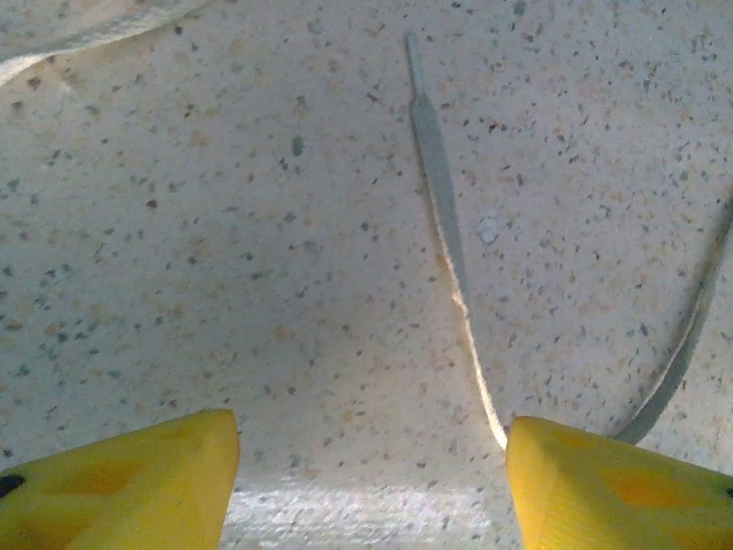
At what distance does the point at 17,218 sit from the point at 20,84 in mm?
32

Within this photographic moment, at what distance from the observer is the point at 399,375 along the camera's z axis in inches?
5.34

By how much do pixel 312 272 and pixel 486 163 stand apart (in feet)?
0.212

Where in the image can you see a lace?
[441, 219]

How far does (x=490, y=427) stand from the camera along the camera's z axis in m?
0.145

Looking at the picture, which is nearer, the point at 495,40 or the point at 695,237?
the point at 495,40

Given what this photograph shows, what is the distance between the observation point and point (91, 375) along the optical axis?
0.113m

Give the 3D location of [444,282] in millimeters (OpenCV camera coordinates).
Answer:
(24, 2, 138)

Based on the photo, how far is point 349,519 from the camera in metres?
0.134

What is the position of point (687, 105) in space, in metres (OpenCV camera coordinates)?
(0.117, -0.061, 0.160)

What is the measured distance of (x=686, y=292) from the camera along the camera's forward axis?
16.4 centimetres

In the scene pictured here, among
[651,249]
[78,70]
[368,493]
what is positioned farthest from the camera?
[651,249]

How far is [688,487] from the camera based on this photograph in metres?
0.064

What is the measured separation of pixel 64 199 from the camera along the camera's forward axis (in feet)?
0.361

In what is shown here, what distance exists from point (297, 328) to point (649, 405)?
13.3 centimetres

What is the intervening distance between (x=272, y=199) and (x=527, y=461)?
8.9cm

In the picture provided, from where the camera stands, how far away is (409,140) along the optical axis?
0.436ft
